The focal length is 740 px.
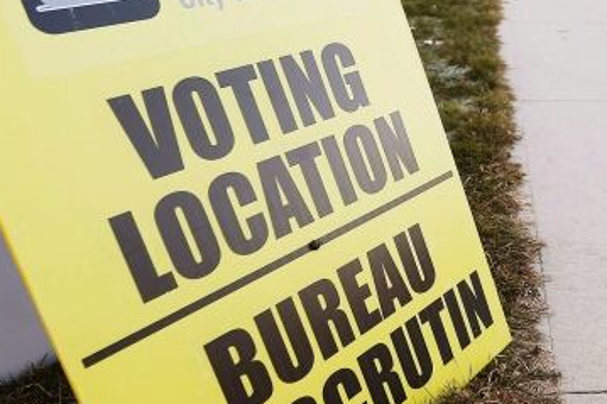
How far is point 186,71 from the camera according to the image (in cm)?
150

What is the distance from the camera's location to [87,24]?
1.39 meters

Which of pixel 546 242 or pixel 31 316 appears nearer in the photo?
pixel 31 316

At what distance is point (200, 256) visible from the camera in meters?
1.44

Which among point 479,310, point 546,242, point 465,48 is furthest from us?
point 465,48

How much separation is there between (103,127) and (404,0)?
607 centimetres

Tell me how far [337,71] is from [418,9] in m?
5.14

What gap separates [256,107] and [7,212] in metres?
0.54

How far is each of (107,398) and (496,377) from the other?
1.01 m

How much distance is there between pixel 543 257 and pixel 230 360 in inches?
55.2

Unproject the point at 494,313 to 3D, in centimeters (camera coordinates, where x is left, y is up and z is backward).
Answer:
(-52, -30, -197)

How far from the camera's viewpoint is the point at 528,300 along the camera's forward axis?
7.34ft

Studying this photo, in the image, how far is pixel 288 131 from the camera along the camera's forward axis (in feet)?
5.37

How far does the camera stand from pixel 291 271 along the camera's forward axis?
157 cm

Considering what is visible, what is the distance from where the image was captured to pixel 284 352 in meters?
1.52

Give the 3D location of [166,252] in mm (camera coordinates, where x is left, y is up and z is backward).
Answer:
(237, -90, -1396)

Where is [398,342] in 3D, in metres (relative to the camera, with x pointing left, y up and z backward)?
(-0.22, -0.33, -1.72)

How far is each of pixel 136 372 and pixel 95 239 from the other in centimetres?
23

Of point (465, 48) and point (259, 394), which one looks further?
point (465, 48)

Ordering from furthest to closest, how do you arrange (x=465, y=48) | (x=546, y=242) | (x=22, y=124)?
(x=465, y=48) > (x=546, y=242) > (x=22, y=124)

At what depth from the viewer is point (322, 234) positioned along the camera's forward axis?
5.35ft

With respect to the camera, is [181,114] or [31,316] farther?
[31,316]

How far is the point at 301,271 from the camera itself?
158 cm
